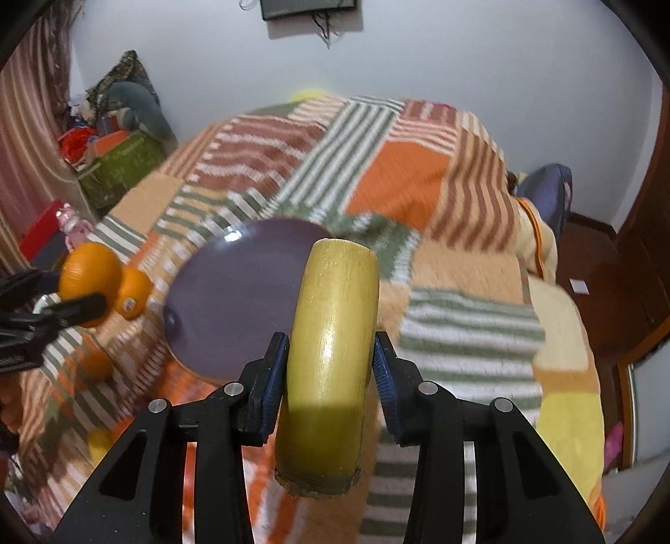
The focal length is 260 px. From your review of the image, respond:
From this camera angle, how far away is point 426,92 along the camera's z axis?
863 millimetres

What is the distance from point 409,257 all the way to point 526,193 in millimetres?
1151

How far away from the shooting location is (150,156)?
1152mm

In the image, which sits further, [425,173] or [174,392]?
[425,173]

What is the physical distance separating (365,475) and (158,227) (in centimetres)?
42.2

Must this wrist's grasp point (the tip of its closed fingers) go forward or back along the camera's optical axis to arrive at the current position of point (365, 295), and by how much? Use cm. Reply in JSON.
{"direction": "back", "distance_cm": 2.1}

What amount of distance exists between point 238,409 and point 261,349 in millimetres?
136

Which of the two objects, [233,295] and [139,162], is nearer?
[233,295]

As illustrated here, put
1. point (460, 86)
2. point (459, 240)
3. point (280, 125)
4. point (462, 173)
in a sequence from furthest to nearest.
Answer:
point (460, 86)
point (280, 125)
point (462, 173)
point (459, 240)

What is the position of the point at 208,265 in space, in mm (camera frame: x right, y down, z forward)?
(-131, -13, 267)

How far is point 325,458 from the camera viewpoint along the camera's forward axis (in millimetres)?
80

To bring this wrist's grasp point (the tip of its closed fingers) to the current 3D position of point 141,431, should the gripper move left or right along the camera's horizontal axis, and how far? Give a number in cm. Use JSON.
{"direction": "left", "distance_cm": 5.5}

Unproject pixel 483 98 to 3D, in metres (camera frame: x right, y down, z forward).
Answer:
(0.704, -0.808, 0.795)

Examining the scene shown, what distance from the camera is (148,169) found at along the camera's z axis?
1169mm

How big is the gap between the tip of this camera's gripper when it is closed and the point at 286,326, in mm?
90

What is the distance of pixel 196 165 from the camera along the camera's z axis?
394 mm

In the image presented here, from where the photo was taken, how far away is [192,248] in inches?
11.09

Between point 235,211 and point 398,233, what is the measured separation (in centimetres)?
20.7

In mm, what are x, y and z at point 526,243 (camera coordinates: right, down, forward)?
(284, -48, 287)

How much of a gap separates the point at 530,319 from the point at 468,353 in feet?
0.27

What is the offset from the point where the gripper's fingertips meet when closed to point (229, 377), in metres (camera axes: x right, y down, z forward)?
(-0.077, 0.041, 0.051)

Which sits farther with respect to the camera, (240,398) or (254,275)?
(254,275)

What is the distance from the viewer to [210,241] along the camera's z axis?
0.944 ft

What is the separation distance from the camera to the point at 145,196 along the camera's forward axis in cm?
36.3

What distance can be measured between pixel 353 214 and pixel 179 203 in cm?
28.7

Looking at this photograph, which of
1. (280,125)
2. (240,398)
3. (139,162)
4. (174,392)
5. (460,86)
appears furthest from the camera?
(139,162)

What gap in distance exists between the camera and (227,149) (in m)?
0.39
